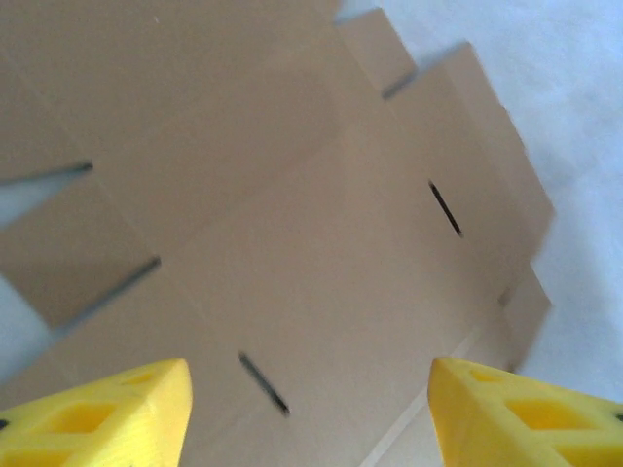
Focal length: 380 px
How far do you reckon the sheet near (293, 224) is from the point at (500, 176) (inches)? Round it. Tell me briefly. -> Best guess: 7 inches.
